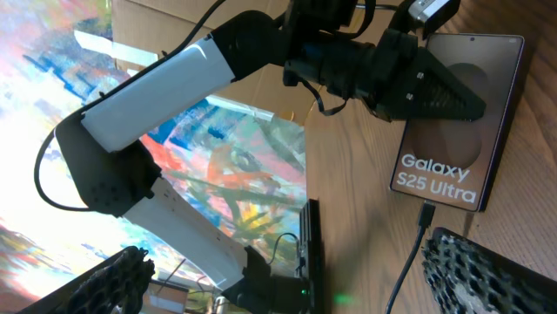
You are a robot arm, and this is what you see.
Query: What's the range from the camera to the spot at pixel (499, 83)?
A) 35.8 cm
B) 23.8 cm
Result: B) 23.8 cm
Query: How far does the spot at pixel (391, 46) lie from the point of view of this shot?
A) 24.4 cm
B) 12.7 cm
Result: A) 24.4 cm
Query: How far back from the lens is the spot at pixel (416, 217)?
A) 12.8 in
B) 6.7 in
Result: A) 12.8 in
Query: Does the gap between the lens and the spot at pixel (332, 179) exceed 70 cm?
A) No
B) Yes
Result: A) No
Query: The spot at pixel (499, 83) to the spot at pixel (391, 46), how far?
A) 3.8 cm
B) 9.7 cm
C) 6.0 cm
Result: B) 9.7 cm
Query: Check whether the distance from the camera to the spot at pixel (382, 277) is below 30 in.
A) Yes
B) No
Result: A) Yes
